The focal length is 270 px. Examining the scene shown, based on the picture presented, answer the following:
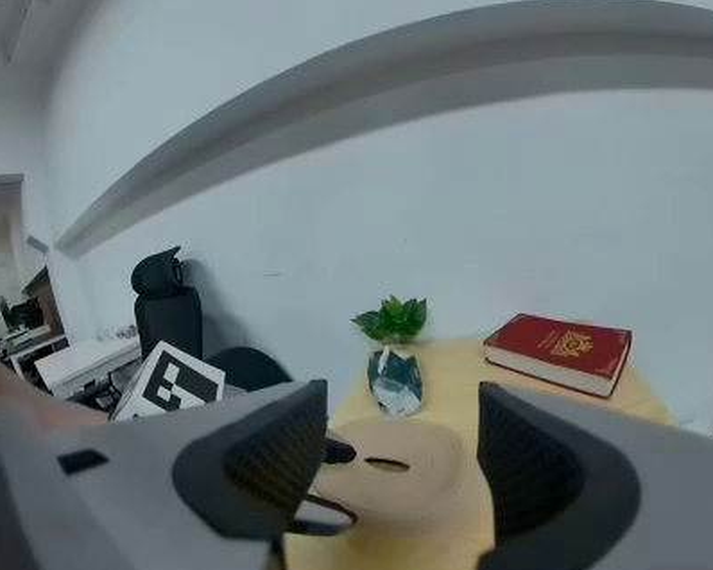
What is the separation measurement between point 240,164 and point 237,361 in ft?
2.174

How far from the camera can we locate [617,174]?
441 mm

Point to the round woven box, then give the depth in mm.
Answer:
[402,495], 289 mm

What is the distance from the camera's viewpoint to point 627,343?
373 millimetres

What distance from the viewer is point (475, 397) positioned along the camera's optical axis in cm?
49.0

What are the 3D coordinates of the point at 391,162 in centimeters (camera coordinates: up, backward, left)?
(31.8, -64.8, -8.6)

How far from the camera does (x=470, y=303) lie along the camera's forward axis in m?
0.684

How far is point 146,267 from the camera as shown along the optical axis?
39.34 inches

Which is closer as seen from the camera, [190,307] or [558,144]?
[558,144]

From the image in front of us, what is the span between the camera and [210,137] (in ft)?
2.622

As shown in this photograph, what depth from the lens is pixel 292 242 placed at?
0.835 meters

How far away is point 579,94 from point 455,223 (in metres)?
0.463

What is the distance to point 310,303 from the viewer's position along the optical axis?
87.9 cm

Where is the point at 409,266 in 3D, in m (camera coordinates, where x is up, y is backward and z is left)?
(0.050, -0.716, -0.142)

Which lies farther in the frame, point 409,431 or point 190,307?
point 190,307

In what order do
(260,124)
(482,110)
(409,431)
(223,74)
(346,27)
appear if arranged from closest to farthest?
1. (409,431)
2. (346,27)
3. (482,110)
4. (223,74)
5. (260,124)

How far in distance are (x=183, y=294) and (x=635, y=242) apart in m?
1.410

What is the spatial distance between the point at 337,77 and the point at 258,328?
0.874 m
